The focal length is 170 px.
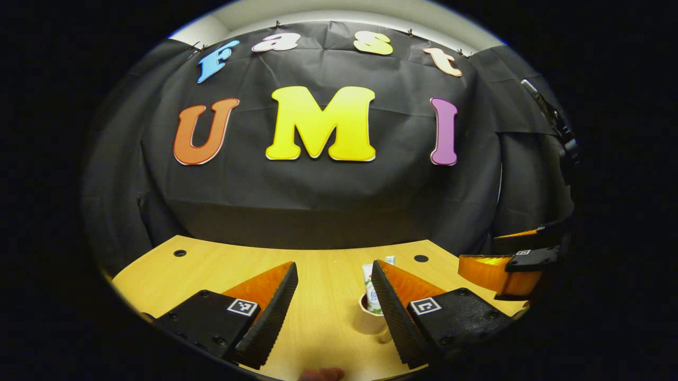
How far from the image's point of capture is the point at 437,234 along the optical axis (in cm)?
70.3

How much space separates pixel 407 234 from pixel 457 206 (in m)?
0.297

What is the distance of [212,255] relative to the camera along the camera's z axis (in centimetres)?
44.5

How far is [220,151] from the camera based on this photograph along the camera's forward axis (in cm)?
49.5

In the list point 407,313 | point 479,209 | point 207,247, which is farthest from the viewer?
point 479,209

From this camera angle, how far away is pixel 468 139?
596 mm

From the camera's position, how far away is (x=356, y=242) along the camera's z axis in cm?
65.3

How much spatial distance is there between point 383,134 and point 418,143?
0.148 meters

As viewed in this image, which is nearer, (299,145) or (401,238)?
(299,145)

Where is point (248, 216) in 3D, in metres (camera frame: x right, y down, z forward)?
(-0.325, 0.100, 0.552)

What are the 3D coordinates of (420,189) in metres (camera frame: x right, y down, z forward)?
(0.337, -0.016, 0.631)

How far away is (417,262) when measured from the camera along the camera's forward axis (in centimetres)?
51.0

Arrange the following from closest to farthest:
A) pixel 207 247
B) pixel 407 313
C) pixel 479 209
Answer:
pixel 407 313 → pixel 207 247 → pixel 479 209

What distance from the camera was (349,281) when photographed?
43.1 cm

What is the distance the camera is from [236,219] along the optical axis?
545 mm

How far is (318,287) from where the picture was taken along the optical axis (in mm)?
395

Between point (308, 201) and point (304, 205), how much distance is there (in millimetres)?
20

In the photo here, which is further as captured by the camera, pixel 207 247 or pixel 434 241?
pixel 434 241

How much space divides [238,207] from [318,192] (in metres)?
0.301

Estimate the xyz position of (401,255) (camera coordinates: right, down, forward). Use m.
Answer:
(0.248, 0.276, 0.584)

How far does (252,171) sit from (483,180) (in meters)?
1.048

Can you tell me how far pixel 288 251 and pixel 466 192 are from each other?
33.44 inches

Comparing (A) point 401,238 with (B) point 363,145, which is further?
(A) point 401,238
